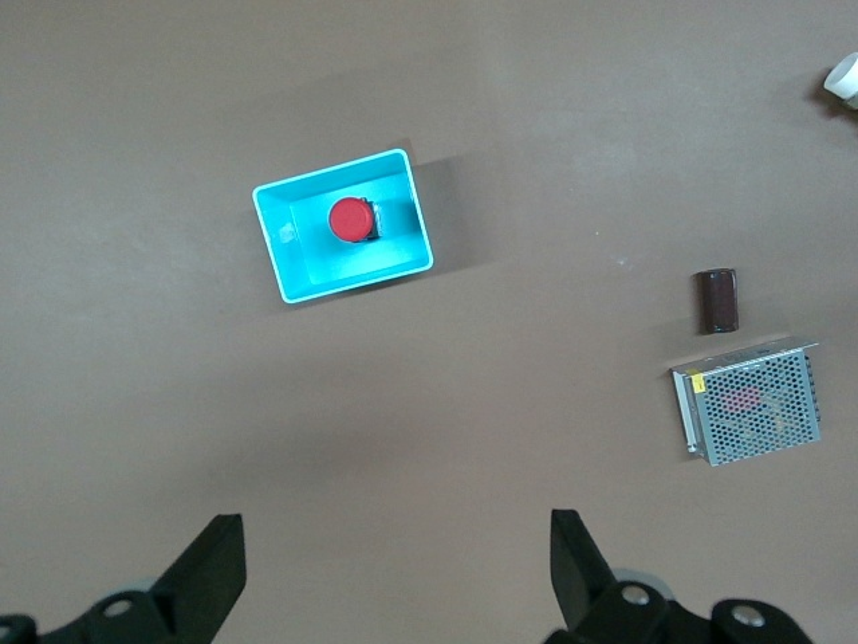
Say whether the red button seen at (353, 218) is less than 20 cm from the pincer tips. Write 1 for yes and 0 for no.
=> 0
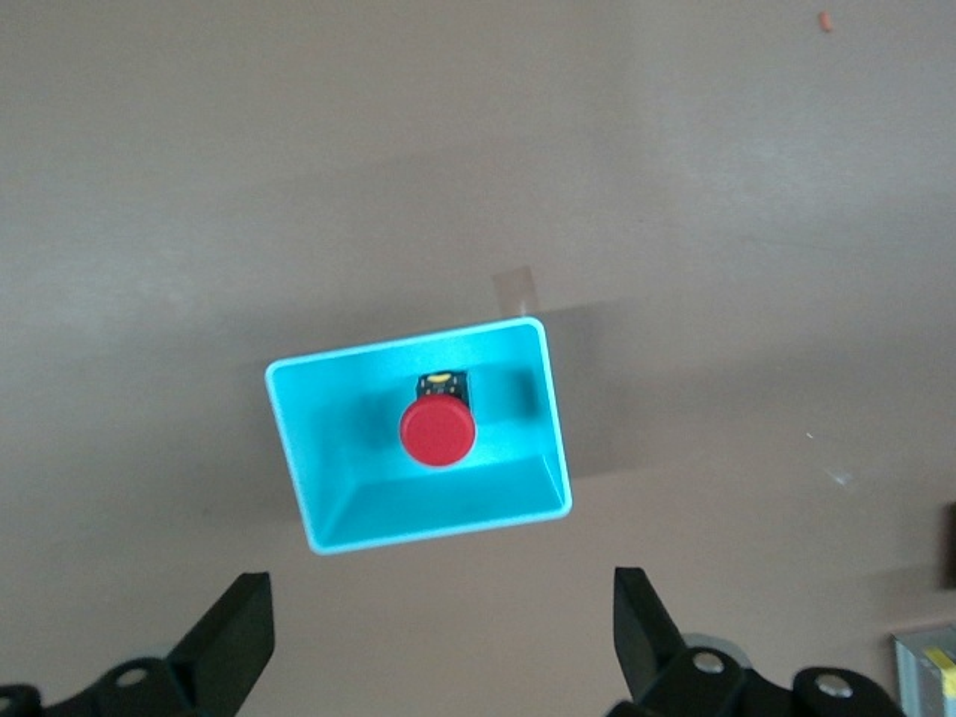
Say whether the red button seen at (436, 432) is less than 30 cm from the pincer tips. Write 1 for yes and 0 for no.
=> 1
